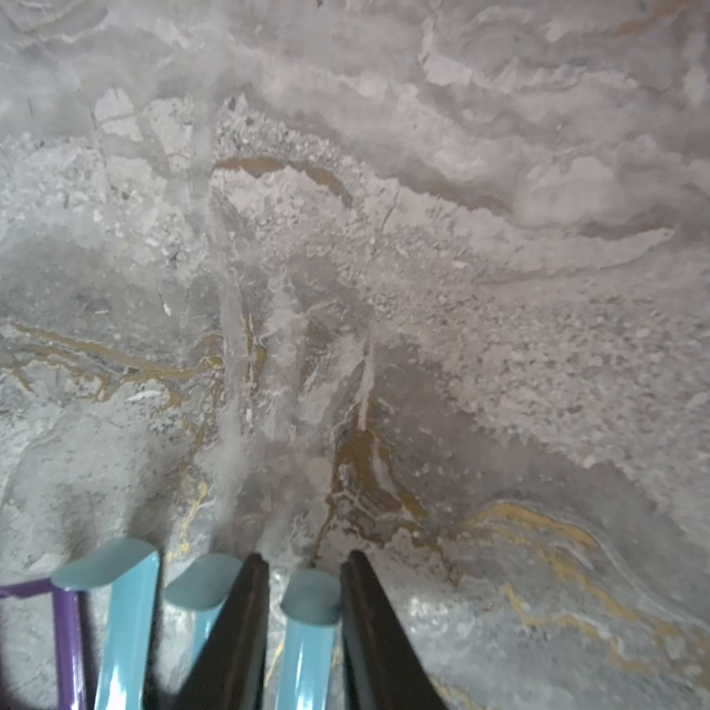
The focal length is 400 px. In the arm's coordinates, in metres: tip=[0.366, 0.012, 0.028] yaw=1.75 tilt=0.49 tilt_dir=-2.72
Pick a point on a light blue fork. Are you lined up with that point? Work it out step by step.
Light blue fork: pixel (306, 634)
Spot straight below the gripper: (319, 538)
Error right in the picture ≈ -0.002 m
Error up in the picture ≈ -0.024 m
Picture right, in the arm's axes = (cos(yaw), sin(yaw)) = (cos(1.75), sin(1.75)) = (-0.178, 0.984)
Picture up, in the arm's axes = (-sin(yaw), cos(yaw)) = (-0.984, -0.178)
Move = error right · picture right + error up · picture up = -0.002 · (-0.178, 0.984) + (-0.024) · (-0.984, -0.178) = (0.024, 0.002) m
Target = tip + move = (0.366, 0.012) + (0.024, 0.002) = (0.390, 0.014) m
Distance to move = √(0.024² + 0.002²) = 0.024 m
Lined up (within 0.02 m)? 0.024 ≥ 0.02, so no
